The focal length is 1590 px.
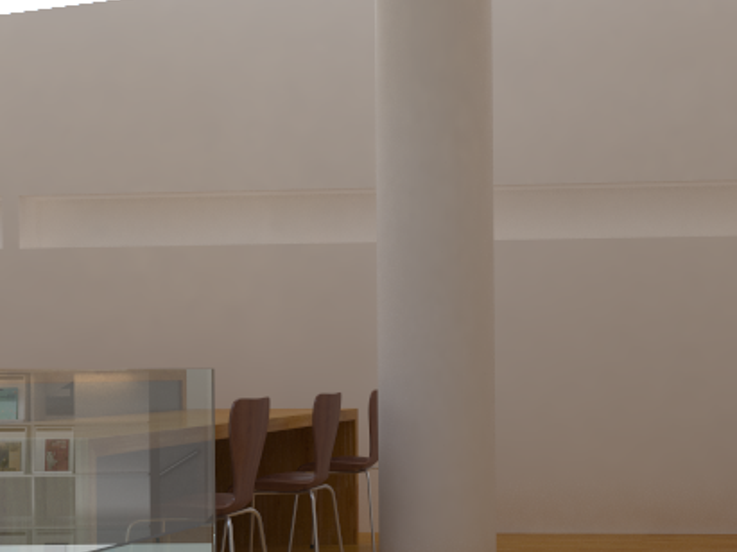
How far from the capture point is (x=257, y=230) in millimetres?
7962

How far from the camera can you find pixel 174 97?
785cm

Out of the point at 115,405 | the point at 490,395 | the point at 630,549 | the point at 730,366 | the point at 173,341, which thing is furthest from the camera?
the point at 173,341

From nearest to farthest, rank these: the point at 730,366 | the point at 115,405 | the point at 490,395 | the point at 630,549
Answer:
the point at 115,405
the point at 490,395
the point at 630,549
the point at 730,366

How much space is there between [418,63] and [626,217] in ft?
7.36

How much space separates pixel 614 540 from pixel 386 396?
5.99ft

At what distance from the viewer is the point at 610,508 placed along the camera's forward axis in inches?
288

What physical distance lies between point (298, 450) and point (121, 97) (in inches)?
80.0

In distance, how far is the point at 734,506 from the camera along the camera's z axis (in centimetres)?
720

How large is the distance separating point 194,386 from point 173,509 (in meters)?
0.31

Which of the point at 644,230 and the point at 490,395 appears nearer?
the point at 490,395

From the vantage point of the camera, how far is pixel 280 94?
7.75 metres

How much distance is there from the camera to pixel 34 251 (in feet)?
26.1

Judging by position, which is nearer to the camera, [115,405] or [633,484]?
[115,405]

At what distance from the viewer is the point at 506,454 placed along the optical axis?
24.4 ft

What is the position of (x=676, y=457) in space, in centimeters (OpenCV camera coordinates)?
(143, 84, 727)

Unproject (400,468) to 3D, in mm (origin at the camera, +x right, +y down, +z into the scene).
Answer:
(115, 685, 5625)

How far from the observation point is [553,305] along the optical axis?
743 centimetres

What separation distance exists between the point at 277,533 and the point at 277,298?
3.94ft

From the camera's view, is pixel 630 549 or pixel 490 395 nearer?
pixel 490 395

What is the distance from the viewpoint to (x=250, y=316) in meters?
7.71

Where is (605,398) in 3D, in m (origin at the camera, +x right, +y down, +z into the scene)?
(1.10, 0.57, 7.35)

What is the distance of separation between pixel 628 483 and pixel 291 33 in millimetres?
2678
